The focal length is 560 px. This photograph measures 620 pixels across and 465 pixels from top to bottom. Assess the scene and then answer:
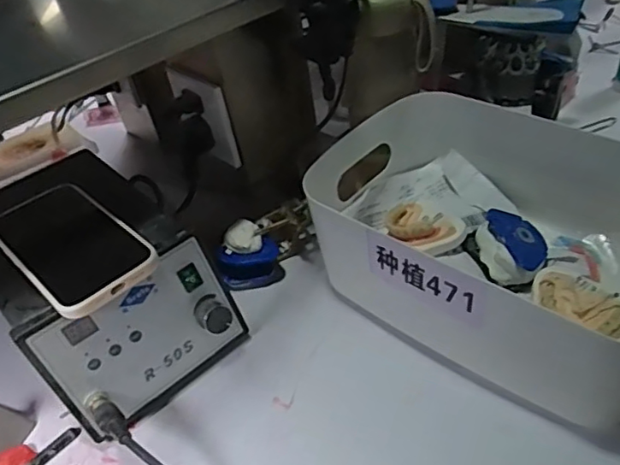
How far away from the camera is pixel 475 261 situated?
47.8 centimetres

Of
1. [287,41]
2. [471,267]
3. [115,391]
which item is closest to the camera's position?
[115,391]

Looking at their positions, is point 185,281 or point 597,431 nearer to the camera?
point 597,431

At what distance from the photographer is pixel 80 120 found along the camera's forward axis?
0.813 m

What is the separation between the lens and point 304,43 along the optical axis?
1.806 ft

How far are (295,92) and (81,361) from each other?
0.320 m

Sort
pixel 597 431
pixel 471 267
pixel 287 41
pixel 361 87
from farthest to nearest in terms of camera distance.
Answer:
pixel 361 87 > pixel 287 41 > pixel 471 267 > pixel 597 431

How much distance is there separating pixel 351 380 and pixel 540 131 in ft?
0.962

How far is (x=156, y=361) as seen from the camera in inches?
17.21

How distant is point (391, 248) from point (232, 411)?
0.598 feet

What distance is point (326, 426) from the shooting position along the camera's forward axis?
41.6 centimetres

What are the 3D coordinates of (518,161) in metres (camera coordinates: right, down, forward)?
(0.205, -0.070, 0.540)

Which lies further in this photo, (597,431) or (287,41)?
(287,41)

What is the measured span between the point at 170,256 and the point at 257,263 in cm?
11.1

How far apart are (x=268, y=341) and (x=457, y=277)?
0.189 meters

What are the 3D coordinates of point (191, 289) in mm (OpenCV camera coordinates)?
(-92, 45, 443)

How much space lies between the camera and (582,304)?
39.8cm

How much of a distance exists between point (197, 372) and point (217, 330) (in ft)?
0.158

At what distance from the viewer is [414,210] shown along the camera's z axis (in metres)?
0.527

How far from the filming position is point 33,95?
0.367 meters

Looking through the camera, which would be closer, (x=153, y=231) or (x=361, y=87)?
(x=153, y=231)

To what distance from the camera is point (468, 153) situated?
22.08 inches

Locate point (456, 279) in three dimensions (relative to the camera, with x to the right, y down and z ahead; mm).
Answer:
(99, 32, 370)
